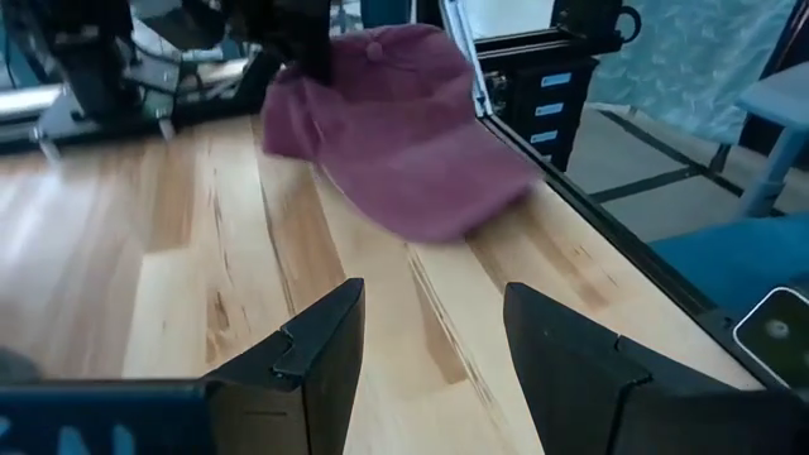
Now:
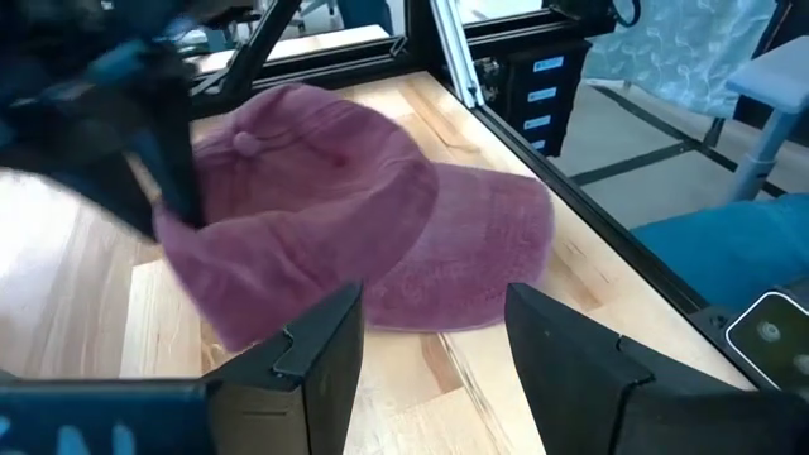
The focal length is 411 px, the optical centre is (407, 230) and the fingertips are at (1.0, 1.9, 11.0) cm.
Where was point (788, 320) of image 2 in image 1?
[797, 317]
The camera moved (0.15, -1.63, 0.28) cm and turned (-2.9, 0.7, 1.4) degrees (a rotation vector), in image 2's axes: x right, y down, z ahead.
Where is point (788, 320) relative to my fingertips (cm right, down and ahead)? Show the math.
In image 1: (797, 317)
Lens distortion: small
Corrected for the turn = (797, 317) rotated by (2.9, -0.7, -1.4) degrees = (786, 285)
Shift in y = 285 − 320 = -35 px
Pixels from centre = 285 − 230 = 55 px
Depth = (focal length × move down − pixels from centre × move ahead) / shift = (411 × (-1.63) − 55 × 0.28) / (-35) = (-669.93 − 15.4) / (-35) = -685.33 / (-35) = 19.6 cm
Right of the camera ≈ 18.4 cm
Down from the camera ≈ 4.3 cm
From the fingertips = (right, down, depth) − fingertips = (18.4, 4.3, 19.6) − (1.0, 1.9, 11.0) = (17.4, 2.4, 8.6) cm
Between the fingers? no
